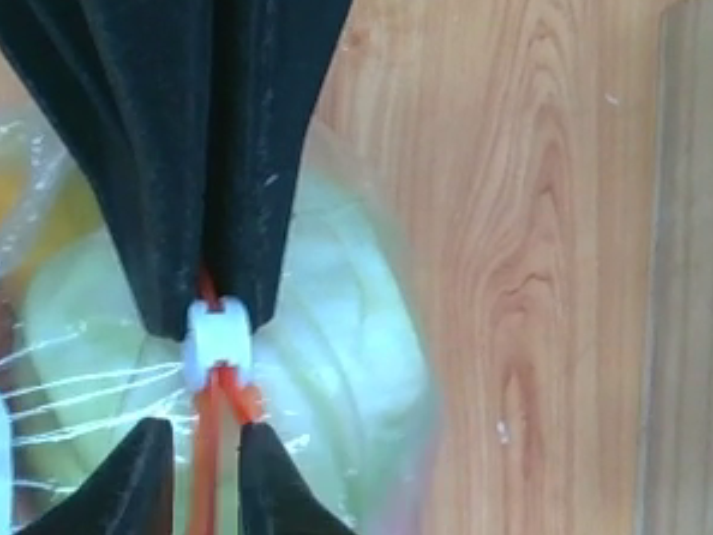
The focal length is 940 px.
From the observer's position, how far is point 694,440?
0.411 meters

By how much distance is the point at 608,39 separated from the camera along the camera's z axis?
1.504 ft

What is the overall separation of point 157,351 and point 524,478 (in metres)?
0.284

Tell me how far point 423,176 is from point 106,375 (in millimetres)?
265

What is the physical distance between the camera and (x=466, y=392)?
0.407 meters

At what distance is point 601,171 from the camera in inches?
17.65

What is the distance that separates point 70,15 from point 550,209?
33.0 centimetres

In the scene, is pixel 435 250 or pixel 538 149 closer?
pixel 435 250

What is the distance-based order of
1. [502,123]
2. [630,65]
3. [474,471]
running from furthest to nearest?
[630,65] > [502,123] > [474,471]

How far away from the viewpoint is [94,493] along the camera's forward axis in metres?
0.105

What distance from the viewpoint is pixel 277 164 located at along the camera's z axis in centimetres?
13.3

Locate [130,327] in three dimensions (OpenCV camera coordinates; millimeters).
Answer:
(-41, 11, 165)

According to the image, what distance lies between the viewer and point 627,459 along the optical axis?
0.436 m

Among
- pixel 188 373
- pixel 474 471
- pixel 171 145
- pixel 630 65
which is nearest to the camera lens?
pixel 171 145

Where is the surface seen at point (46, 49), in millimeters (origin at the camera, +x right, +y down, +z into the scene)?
(-49, -35, 146)

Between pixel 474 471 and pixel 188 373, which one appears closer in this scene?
pixel 188 373

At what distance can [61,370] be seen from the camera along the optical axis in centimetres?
16.2

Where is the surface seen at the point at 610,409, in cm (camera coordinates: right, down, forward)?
(11.4, 6.5, 43.6)

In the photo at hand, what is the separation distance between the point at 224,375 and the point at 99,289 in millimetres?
36

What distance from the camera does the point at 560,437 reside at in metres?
0.424

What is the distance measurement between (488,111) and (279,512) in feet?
1.138

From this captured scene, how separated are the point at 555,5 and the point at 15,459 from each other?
36.1 centimetres

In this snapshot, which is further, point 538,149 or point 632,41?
point 632,41
